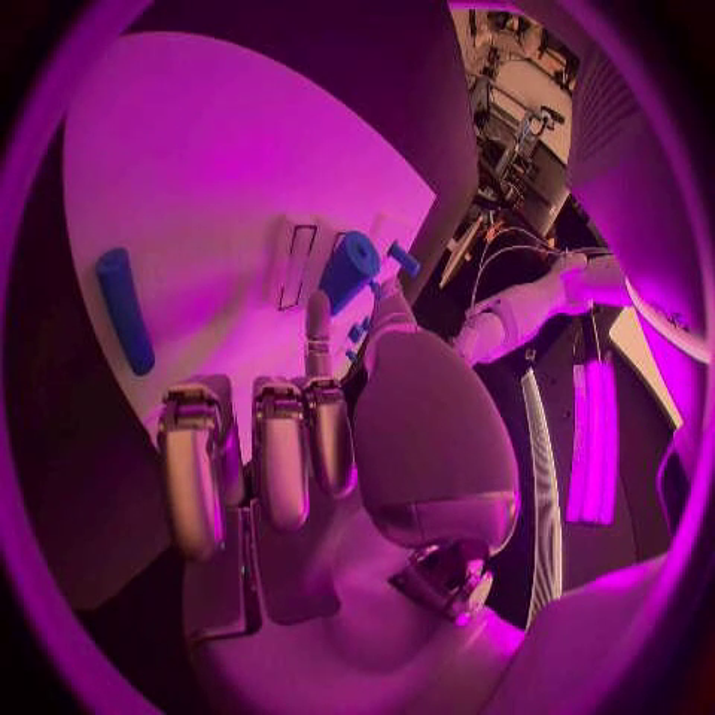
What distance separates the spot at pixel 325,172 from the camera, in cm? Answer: 10.9
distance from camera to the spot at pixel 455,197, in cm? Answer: 36.1
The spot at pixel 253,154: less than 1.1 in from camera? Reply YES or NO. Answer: NO
